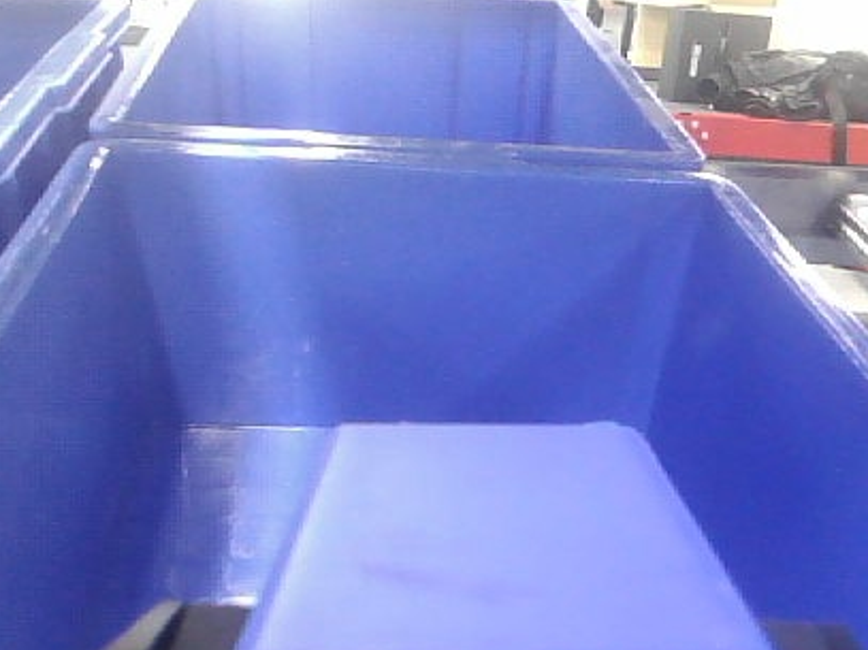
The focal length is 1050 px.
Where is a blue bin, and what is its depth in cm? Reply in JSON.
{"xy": [459, 73], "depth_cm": 91.4}
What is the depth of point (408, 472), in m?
0.114
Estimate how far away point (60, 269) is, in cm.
43.1
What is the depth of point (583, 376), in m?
0.625
